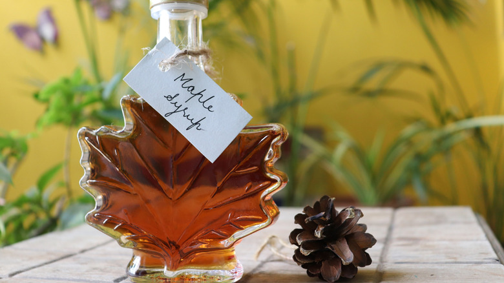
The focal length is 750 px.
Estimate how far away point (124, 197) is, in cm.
44.2
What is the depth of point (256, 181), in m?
0.439
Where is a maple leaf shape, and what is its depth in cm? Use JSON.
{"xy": [177, 185], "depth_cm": 43.8}
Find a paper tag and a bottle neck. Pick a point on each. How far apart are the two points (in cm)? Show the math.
Paper tag: at (189, 100), depth ~ 42.5 cm
Bottle neck: at (181, 24), depth ~ 44.8 cm
Gap in the image plane ~ 4.7 cm
Depth gap = 44.8 - 42.5 = 2.3 cm
Total distance = sqrt(gap in the image plane**2 + depth gap**2) = sqrt(4.7**2 + 2.3**2) = 5.2 cm
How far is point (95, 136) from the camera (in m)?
0.441
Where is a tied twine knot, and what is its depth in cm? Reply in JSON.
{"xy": [190, 53], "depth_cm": 42.8}
